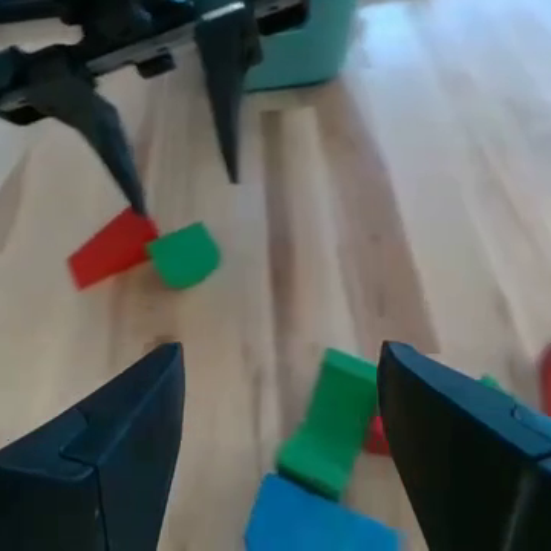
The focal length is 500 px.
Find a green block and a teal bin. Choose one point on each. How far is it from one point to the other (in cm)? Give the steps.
Green block: at (184, 251), depth ≈ 30.2 cm
Teal bin: at (306, 51), depth ≈ 39.4 cm
Difference across the image ≈ 18.6 cm
Depth difference = 39.4 − 30.2 = 9.2 cm
Straight-line distance = √(difference across the image² + depth difference²) = √(18.6² + 9.2²) = 20.8 cm
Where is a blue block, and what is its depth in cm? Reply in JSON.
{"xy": [299, 522], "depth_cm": 20.9}
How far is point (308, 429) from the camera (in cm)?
23.9
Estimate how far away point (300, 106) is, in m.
0.410
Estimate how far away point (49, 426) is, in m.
0.069
